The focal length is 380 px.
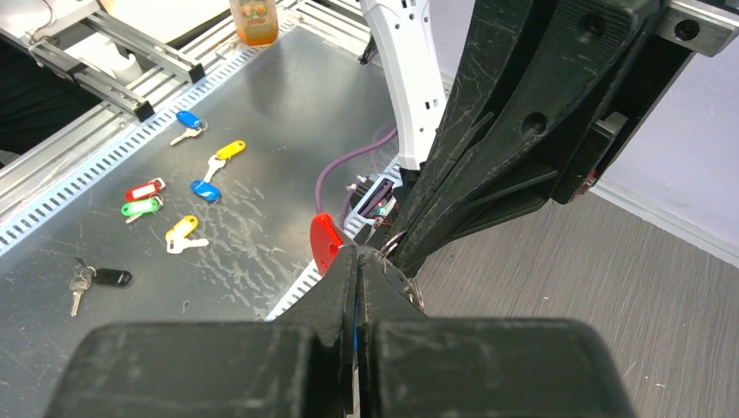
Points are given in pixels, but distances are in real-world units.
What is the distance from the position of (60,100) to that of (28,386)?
57.0 centimetres

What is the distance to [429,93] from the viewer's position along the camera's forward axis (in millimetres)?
410

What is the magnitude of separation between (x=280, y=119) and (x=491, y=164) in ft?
1.818

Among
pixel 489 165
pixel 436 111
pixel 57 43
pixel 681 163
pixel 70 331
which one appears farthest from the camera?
pixel 57 43

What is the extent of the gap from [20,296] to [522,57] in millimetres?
609

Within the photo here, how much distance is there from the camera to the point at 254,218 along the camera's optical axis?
54.3 cm

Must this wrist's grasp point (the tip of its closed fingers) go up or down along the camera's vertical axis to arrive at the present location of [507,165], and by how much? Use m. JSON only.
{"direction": "up", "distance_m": 0.035}

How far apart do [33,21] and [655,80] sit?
0.889 metres

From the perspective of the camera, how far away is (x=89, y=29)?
0.708 m

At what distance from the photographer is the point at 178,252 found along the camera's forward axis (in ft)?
1.663

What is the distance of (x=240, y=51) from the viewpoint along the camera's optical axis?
0.712 metres

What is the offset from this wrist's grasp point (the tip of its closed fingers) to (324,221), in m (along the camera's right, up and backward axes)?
(-0.019, 0.014, -0.058)

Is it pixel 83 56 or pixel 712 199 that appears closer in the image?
pixel 712 199

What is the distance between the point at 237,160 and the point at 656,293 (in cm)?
65.2

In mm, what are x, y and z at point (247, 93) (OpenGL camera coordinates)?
(-208, 212, -663)

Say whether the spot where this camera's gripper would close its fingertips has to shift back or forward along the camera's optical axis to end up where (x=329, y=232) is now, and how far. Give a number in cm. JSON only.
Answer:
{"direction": "forward", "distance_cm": 5.8}

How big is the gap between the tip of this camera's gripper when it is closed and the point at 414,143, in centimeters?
29.3

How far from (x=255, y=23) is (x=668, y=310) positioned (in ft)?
2.616

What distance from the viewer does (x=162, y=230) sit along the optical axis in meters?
0.522

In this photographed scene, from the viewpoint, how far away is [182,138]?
602 mm

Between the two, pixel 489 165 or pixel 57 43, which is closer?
pixel 489 165

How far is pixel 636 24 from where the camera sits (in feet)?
0.324

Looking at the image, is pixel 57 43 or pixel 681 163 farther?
pixel 57 43

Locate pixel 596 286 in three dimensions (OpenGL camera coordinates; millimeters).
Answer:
(331, -105, -534)

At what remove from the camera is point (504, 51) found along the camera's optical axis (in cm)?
12.6

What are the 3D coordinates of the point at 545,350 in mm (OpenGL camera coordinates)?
(16, -12, -33)

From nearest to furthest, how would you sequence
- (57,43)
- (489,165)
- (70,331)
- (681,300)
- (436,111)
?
(489,165) → (436,111) → (70,331) → (681,300) → (57,43)
